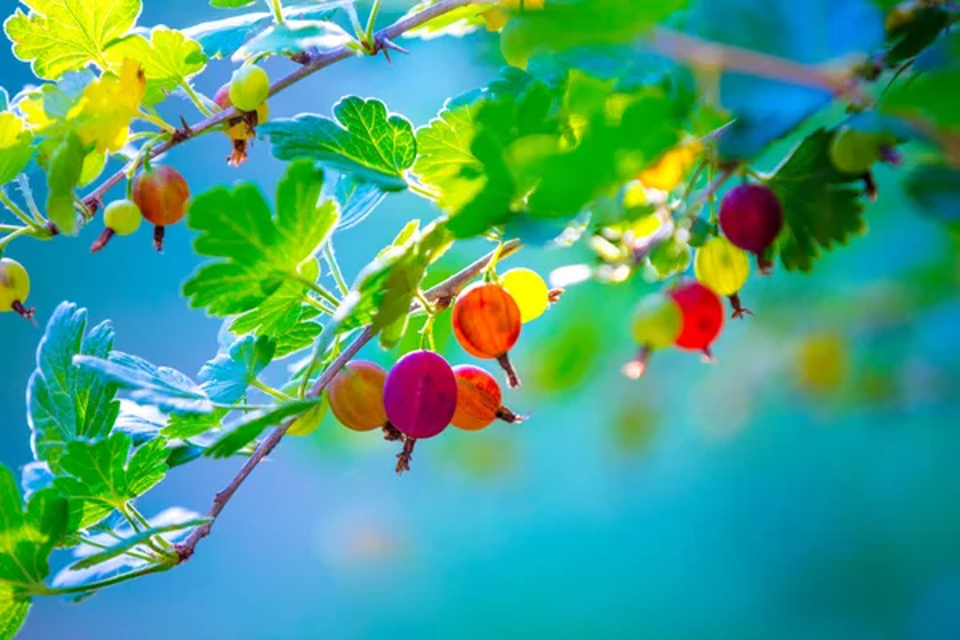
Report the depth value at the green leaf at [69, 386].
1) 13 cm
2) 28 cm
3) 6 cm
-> 2) 28 cm
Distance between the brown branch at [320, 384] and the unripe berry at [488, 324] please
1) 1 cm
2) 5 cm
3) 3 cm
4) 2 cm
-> 3) 3 cm
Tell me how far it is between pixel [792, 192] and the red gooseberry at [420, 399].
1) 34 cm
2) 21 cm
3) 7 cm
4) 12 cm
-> 3) 7 cm
